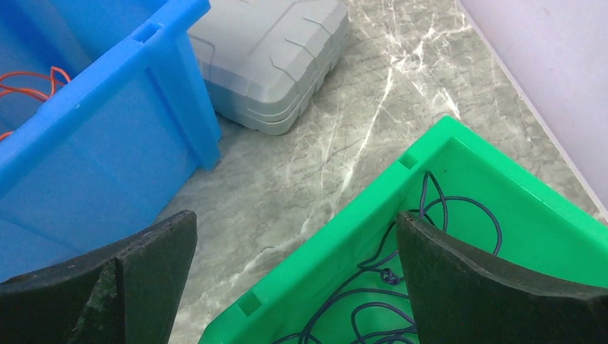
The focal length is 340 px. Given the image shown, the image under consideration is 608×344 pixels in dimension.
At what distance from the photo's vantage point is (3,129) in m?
0.236

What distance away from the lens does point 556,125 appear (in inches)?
11.01

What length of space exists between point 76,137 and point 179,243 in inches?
2.44

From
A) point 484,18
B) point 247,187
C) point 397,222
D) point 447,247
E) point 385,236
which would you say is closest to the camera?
point 447,247

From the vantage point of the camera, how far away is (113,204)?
17.8 centimetres

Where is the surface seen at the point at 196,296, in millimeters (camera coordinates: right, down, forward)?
(-64, 73, 199)

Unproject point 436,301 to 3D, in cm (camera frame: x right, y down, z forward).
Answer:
(4.0, 3.9, 10.1)

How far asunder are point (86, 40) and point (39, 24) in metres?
0.027

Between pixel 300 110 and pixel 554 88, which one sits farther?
pixel 554 88

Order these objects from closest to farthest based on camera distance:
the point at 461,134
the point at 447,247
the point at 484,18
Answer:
1. the point at 447,247
2. the point at 461,134
3. the point at 484,18

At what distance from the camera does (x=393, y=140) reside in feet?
0.821

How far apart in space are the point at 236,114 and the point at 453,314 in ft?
0.628

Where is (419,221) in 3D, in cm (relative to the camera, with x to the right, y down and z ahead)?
(4.4, 1.9, 12.8)

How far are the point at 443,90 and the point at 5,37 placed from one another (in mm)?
309

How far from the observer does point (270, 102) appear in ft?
0.709

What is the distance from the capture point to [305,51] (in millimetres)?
232

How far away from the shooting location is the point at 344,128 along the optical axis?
257mm

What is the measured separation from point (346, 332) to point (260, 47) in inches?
7.37

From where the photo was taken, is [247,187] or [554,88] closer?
[247,187]

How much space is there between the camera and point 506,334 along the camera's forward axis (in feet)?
0.214

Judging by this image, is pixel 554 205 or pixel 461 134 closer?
pixel 554 205

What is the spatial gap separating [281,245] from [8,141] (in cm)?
14.2

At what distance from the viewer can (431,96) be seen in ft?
0.889
